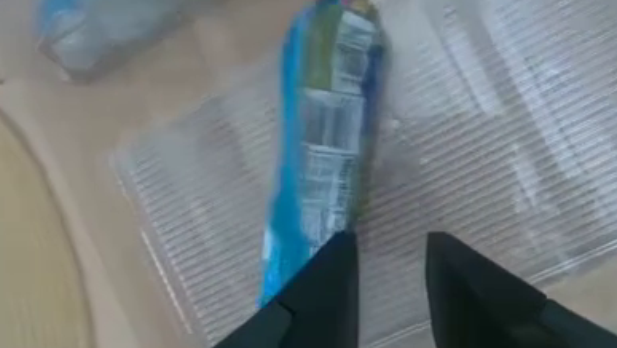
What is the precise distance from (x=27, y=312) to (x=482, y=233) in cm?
19.5

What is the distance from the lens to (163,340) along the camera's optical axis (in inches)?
8.49

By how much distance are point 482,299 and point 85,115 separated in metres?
0.193

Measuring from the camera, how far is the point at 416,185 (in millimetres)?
186

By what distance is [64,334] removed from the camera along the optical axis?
8.95 inches

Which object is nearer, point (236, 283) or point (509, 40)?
point (509, 40)

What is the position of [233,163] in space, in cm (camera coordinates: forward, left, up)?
(20.4, 2.9, 0.4)

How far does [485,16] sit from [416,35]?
2.4 centimetres

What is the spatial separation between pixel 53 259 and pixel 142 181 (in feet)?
0.180

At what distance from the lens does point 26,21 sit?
224 mm

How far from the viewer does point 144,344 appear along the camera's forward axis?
218mm

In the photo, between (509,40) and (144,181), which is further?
(144,181)

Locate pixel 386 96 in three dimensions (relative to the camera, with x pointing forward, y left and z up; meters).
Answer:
(0.187, -0.029, 0.028)

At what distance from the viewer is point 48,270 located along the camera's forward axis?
228mm

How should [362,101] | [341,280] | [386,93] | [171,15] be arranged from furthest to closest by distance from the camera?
1. [171,15]
2. [386,93]
3. [362,101]
4. [341,280]

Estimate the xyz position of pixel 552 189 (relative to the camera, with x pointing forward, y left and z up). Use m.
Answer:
(0.174, -0.085, -0.005)

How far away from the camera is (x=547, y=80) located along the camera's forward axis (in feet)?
0.564

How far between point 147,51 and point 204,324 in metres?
0.112

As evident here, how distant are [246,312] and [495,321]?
0.151 m

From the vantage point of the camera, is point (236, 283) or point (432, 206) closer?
point (432, 206)

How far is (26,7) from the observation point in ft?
0.735

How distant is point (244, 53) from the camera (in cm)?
20.0

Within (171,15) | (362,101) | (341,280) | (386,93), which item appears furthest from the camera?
(171,15)
